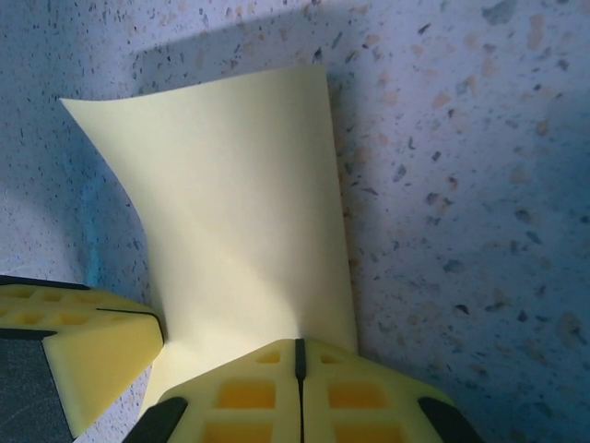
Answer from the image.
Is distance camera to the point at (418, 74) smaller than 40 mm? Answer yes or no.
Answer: no
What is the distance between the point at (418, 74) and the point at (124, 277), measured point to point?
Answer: 143 mm
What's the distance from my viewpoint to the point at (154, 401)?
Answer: 157 mm
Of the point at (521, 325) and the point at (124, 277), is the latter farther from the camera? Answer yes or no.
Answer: yes
